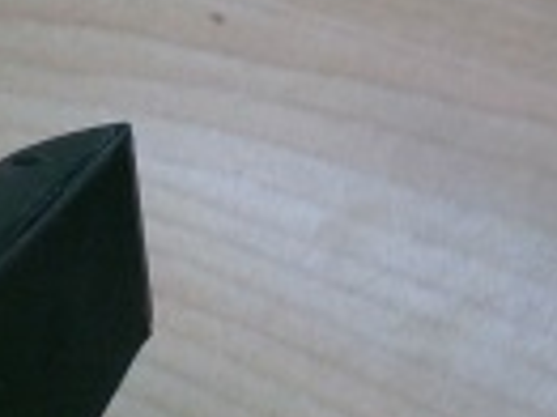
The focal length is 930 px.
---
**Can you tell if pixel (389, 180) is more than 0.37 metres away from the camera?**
No.

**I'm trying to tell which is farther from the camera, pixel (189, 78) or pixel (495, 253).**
pixel (189, 78)

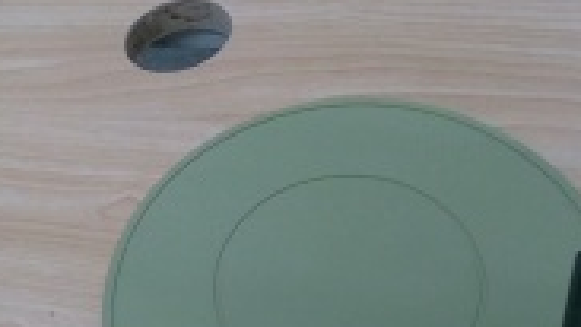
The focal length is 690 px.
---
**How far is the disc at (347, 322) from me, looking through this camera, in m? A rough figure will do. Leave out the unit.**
0.21

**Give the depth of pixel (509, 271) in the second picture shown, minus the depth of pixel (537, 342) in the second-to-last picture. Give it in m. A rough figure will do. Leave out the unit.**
0.09

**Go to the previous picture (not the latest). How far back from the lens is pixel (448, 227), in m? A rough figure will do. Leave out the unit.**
0.15

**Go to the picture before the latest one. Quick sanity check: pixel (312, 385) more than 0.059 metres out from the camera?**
Yes.

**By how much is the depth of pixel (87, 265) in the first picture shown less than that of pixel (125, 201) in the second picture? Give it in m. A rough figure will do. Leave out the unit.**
0.17

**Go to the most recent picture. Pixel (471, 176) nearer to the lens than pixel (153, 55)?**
Yes.

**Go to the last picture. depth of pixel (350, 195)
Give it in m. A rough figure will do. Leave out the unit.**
0.25

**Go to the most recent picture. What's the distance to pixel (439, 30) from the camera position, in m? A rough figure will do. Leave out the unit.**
0.30

